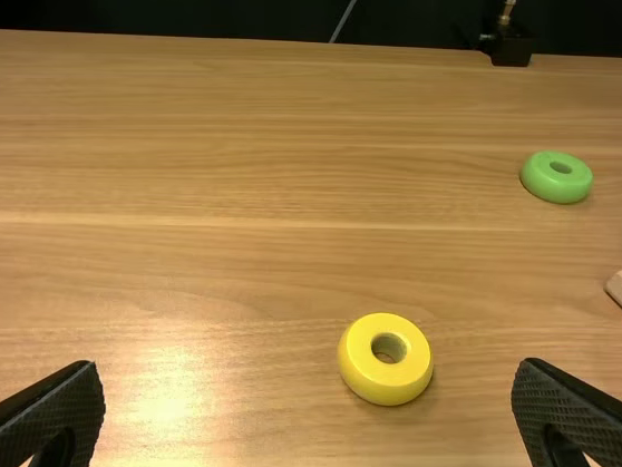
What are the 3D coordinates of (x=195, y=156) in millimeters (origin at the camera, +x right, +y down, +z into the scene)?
(-97, -65, 365)

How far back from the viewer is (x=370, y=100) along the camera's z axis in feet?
1.503

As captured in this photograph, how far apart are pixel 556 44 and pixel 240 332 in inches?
25.22

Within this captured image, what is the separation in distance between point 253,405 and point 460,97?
1.315ft

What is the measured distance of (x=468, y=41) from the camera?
614 mm

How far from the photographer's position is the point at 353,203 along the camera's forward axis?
33.3 cm

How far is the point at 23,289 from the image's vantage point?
0.834 ft

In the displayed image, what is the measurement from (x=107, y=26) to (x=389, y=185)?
0.476 m

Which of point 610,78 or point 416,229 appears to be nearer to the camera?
point 416,229

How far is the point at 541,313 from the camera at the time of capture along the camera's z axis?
0.267 meters

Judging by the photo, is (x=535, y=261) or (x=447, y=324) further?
(x=535, y=261)

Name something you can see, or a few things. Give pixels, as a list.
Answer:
- yellow ring (386, 359)

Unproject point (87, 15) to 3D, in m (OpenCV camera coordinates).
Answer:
(-0.299, -0.293, 0.575)

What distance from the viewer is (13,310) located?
0.243m

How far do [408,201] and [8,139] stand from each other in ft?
1.122

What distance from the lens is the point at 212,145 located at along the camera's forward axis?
0.380 meters

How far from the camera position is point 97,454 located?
0.628 feet

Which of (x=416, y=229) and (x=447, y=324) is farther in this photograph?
(x=416, y=229)
